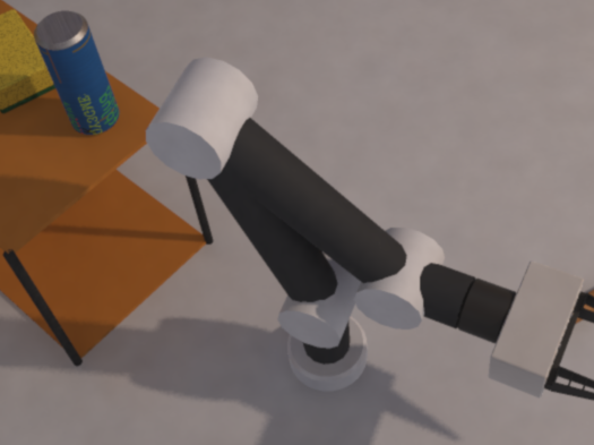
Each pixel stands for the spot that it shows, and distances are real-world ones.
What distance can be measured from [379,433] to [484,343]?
0.548ft

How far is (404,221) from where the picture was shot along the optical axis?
45.54 inches

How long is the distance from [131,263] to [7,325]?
171mm

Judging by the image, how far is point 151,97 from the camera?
1317 mm

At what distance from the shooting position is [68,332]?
43.14 inches

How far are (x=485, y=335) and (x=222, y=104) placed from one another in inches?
13.21

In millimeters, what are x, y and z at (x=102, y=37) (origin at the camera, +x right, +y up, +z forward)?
(-305, 289, 1399)

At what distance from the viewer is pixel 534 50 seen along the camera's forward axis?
131.0cm

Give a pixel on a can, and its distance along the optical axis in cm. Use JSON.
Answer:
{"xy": [77, 71], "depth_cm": 87.8}

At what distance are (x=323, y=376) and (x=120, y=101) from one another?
380 mm

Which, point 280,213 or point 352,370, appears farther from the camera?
point 352,370

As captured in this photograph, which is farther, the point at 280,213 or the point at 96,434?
the point at 96,434

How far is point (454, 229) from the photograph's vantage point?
3.752ft

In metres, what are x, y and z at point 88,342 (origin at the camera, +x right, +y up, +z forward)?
(-0.253, -0.146, 1.085)

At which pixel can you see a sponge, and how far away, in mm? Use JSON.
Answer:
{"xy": [7, 60], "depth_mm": 983}

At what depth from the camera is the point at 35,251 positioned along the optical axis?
3.833ft

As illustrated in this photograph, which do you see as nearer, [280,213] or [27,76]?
[280,213]

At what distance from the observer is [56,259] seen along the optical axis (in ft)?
3.80

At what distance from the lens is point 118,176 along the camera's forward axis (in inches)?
48.43
